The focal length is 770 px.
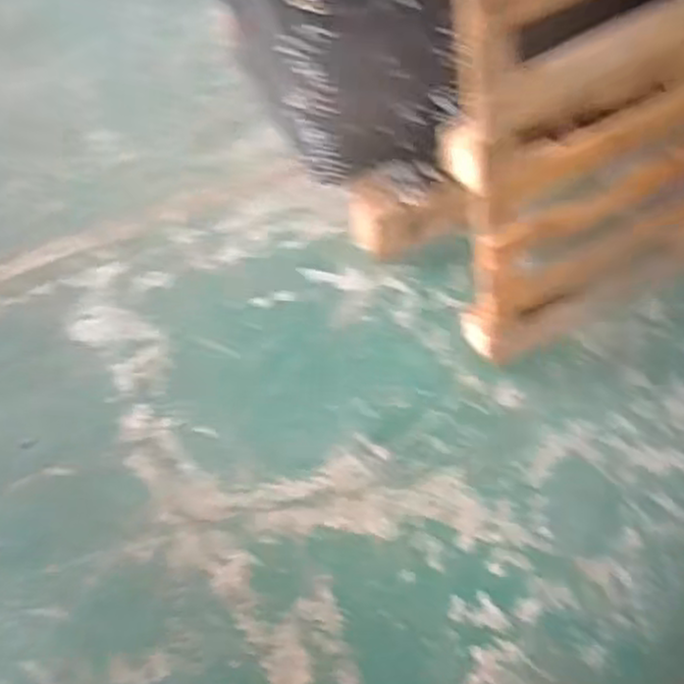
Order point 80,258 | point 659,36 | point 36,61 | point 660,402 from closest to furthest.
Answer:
point 659,36 → point 660,402 → point 80,258 → point 36,61

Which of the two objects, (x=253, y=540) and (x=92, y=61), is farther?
(x=92, y=61)

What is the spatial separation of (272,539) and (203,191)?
3.132 ft

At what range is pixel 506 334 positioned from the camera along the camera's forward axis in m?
1.702

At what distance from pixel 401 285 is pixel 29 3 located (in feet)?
4.566

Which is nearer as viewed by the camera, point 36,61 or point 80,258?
point 80,258

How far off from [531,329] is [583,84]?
20.51 inches

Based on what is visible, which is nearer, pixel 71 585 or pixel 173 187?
pixel 71 585

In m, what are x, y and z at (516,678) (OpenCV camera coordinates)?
(0.337, 0.645, 1.416)

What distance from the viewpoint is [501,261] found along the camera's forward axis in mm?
1632

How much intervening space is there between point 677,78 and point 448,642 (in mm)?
1165

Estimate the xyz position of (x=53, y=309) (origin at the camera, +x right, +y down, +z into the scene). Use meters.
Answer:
(-0.672, -0.071, 1.847)

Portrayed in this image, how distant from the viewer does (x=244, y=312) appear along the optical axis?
184.4 cm

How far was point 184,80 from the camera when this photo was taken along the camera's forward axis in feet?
8.194

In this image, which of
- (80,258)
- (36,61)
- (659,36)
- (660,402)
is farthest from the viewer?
(36,61)

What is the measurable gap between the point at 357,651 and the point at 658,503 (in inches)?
28.07

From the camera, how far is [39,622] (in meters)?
1.481

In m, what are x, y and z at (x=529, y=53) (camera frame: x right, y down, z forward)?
(0.336, -0.507, 1.366)

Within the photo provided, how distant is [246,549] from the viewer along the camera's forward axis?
5.081ft

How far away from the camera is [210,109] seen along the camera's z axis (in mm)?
2198

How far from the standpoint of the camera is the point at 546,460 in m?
1.643

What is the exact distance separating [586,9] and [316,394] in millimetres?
918

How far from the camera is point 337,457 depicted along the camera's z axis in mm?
1638
